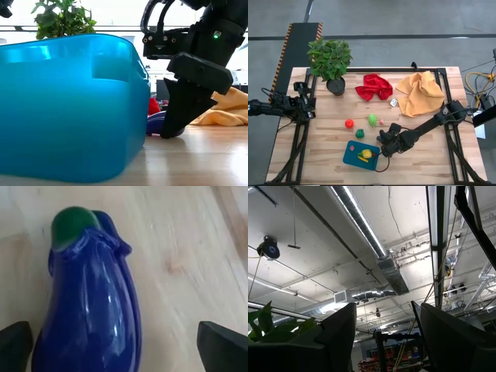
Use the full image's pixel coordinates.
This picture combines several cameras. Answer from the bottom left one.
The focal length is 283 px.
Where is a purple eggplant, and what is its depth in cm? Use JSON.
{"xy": [86, 334], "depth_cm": 8.5}
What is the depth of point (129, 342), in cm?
9.0
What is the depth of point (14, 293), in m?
0.11
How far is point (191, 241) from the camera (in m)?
0.12
